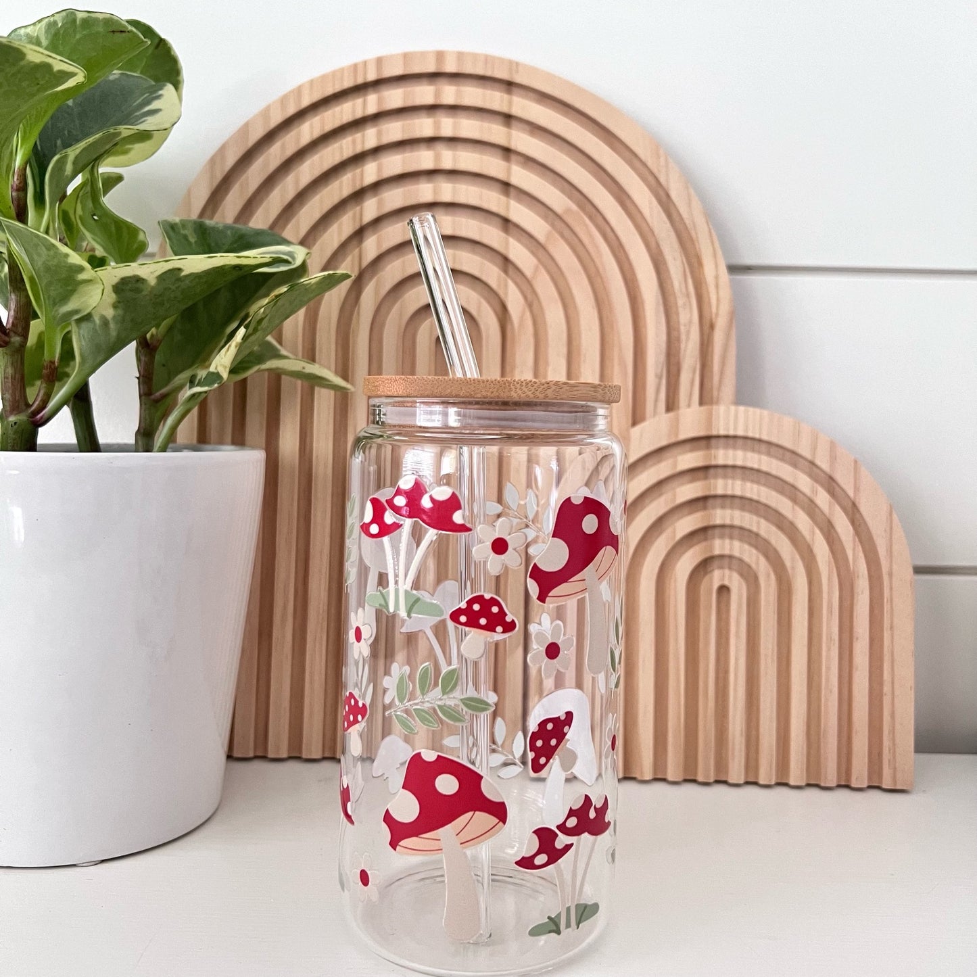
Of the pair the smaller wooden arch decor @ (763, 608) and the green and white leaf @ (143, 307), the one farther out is the smaller wooden arch decor.
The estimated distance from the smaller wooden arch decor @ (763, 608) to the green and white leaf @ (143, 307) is 23.5 cm.
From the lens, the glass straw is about 37.8 cm away.
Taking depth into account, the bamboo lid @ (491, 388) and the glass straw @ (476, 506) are 3.6 cm apart.
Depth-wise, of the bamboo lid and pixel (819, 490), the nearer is the bamboo lid.
